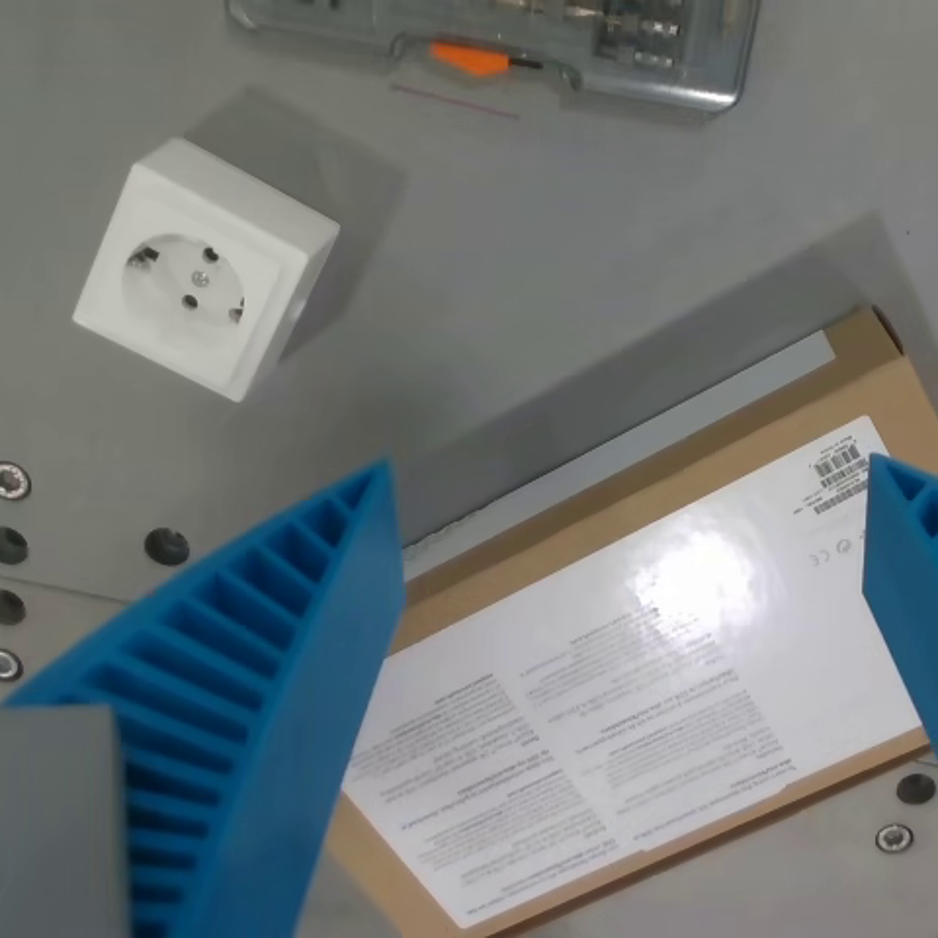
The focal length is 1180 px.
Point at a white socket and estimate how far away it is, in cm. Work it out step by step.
Location: (212, 258)
Opposite edges: (157, 363), (247, 177)
Apparent size = sqrt((247 - 157)^2 + (363 - 177)^2) = 207 px
Real size ≈ 7.3 cm
Depth = focal length * real size / apparent size = 1180 * 7.3 / 207 = 41.6 cm
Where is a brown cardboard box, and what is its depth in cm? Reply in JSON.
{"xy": [870, 380], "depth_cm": 39.8}
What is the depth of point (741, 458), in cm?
41.1
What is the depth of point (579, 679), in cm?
44.7
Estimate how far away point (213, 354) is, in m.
0.41
